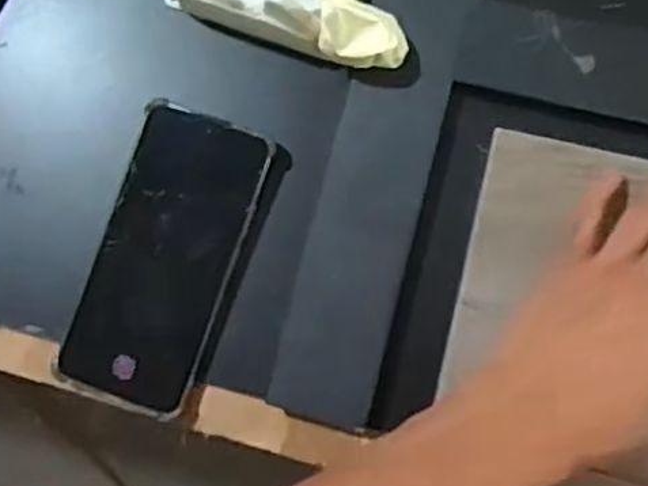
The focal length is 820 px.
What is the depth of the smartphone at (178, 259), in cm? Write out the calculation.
Opposite edges: (218, 118), (115, 405)
Physical size across the line of sight ≈ 16.8 cm
Size in pixels = √((218 − 115)² + (405 − 118)²) = 305 px
Depth = focal length × physical size ÷ size in pixels = 820 × 16.8 ÷ 305 = 45.2 cm
